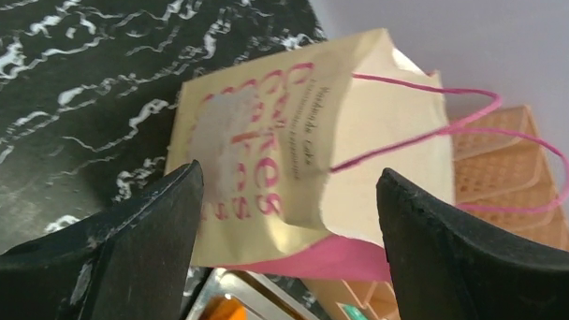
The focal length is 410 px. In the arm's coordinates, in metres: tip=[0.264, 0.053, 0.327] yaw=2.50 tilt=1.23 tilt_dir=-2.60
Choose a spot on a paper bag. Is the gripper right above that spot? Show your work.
Paper bag: at (282, 115)
Where the gripper would land: (44, 192)
Error right in the image: about 0.099 m
Error up in the image: about 0.055 m
Image right, in the arm's axes = (cos(yaw), sin(yaw)) = (cos(2.50), sin(2.50)) = (-0.801, 0.598)
Image up, in the arm's axes = (-sin(yaw), cos(yaw)) = (-0.598, -0.801)
Move = error right * image right + error up * image up = 0.099 * (-0.801, 0.598) + 0.055 * (-0.598, -0.801) = (-0.112, 0.015) m
Goal = tip + move = (0.264, 0.053) + (-0.112, 0.015) = (0.152, 0.068) m
Length of the move = sqrt((-0.112)^2 + 0.015^2) = 0.113 m
Lined up (within 0.02 m)? 0.113 >= 0.02, so no
